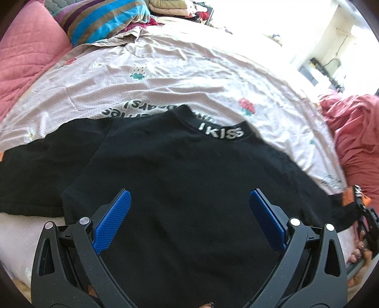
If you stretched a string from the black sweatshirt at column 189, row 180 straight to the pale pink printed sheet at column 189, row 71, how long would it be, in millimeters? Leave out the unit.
320

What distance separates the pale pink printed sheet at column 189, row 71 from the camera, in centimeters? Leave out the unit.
37.3

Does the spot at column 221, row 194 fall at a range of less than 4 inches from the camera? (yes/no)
no

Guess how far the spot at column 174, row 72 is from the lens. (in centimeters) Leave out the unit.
35.0

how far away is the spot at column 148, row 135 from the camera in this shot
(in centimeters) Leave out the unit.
21.3

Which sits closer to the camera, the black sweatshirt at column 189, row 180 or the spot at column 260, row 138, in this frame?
black sweatshirt at column 189, row 180

